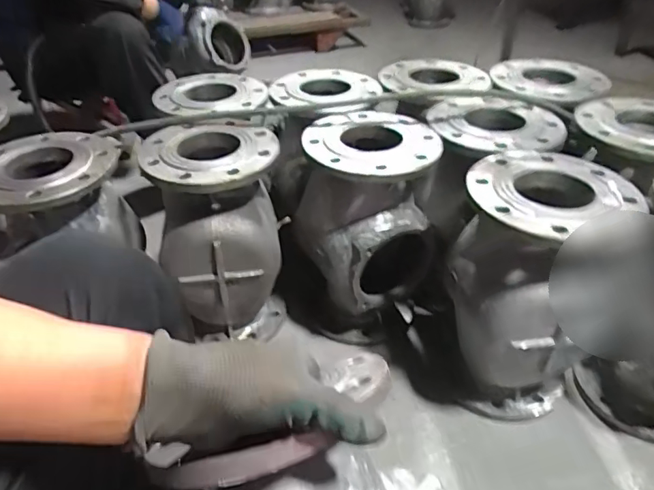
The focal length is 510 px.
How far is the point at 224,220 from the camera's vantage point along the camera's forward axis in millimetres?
745

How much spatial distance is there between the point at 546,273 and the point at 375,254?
26.6cm

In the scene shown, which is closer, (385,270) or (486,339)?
(486,339)

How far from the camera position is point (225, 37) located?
1.545m

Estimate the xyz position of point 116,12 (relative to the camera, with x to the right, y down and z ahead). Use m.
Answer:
(-0.424, -0.469, 0.993)

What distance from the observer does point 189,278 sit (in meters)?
0.790

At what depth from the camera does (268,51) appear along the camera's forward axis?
226.2 cm

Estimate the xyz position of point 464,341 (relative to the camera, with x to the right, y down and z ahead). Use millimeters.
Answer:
(195, 137, 735)

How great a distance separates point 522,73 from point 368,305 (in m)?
0.557

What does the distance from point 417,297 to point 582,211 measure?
46.0 centimetres

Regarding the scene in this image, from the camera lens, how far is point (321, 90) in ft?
3.253

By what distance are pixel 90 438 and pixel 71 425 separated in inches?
0.64

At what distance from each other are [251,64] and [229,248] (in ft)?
5.503

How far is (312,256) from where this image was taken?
0.922 metres

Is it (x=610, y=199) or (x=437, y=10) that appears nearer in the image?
(x=610, y=199)

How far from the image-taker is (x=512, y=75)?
1.016 m

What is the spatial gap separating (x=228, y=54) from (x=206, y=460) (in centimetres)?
149.6

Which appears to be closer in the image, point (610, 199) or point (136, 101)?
point (610, 199)

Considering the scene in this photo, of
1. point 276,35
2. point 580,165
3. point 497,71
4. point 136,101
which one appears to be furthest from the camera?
point 276,35

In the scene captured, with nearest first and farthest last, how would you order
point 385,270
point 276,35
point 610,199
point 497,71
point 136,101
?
point 610,199
point 385,270
point 497,71
point 136,101
point 276,35

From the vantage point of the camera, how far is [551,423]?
818 mm

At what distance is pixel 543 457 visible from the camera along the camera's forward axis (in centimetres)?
79.3

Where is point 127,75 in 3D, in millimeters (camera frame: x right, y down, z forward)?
(-428, -362, 1056)
